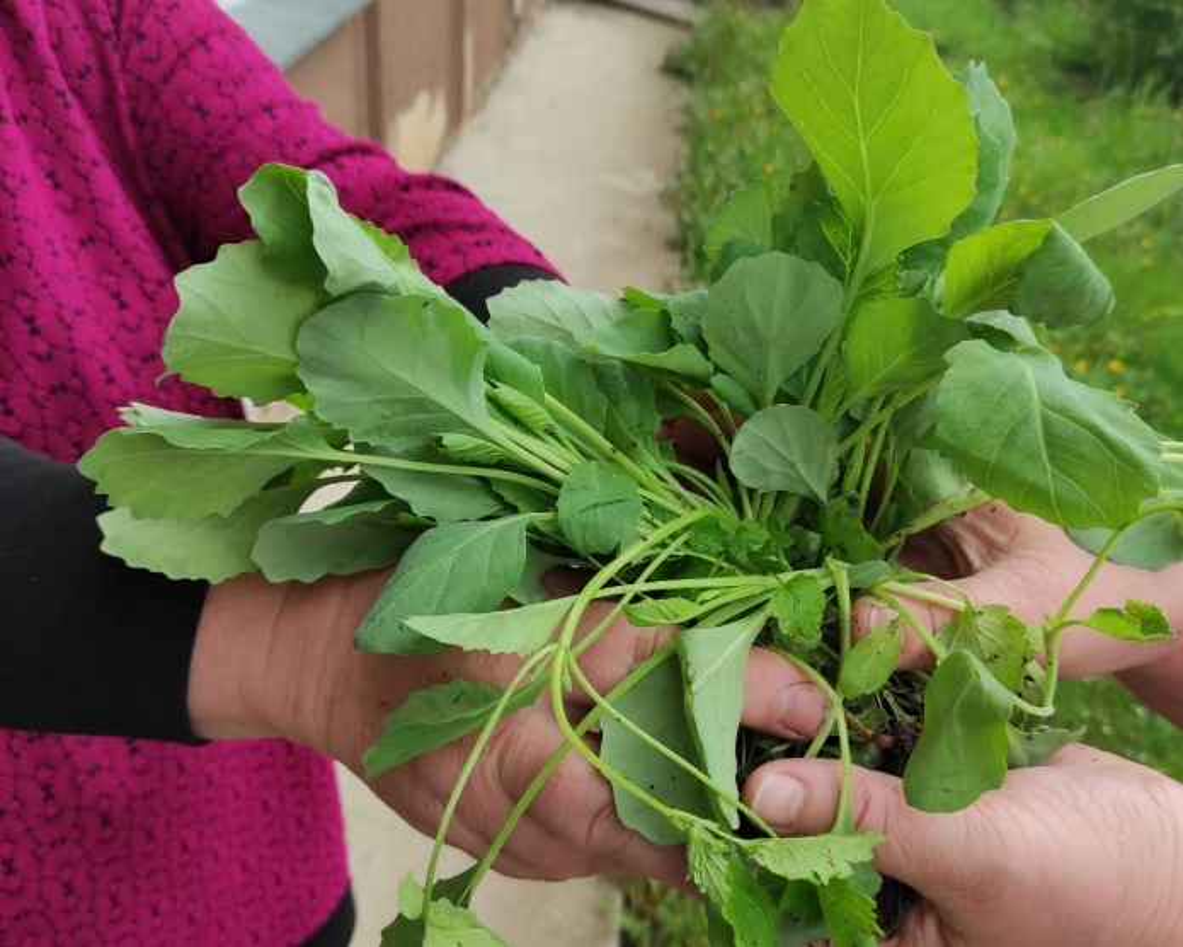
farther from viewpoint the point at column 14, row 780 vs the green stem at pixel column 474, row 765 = the point at column 14, row 780
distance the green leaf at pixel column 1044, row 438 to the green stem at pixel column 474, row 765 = 17.6 centimetres
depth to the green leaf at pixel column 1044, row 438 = 39.3 centimetres
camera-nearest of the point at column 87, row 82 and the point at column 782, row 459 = the point at column 782, row 459
